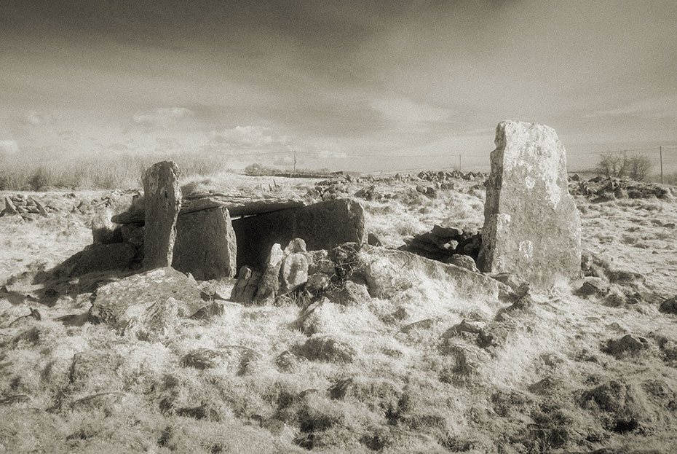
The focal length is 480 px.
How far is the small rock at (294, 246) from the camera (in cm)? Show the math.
Edge pixels: (284, 250), (306, 250)
Physical size ≈ 28.4 cm
Apparent size = 306 - 284 = 22 px
Depth = focal length × physical size / apparent size = 480 × 28.4 / 22 = 619.6 cm
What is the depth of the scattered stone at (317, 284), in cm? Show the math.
Edge pixels: (322, 273), (313, 294)
Physical size ≈ 26.2 cm
Apparent size = √((322 - 313)² + (294 - 273)²) = 23 px
Depth = focal length × physical size / apparent size = 480 × 26.2 / 23 = 546.8 cm
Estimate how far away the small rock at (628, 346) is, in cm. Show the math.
Edge pixels: (602, 350), (647, 341)
Physical size ≈ 40.3 cm
Apparent size = √((647 - 602)² + (350 - 341)²) = 46 px
Depth = focal length × physical size / apparent size = 480 × 40.3 / 46 = 420.5 cm
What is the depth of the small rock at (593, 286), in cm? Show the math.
Edge pixels: (577, 289), (609, 289)
Physical size ≈ 38.8 cm
Apparent size = 609 - 577 = 32 px
Depth = focal length × physical size / apparent size = 480 × 38.8 / 32 = 582.0 cm
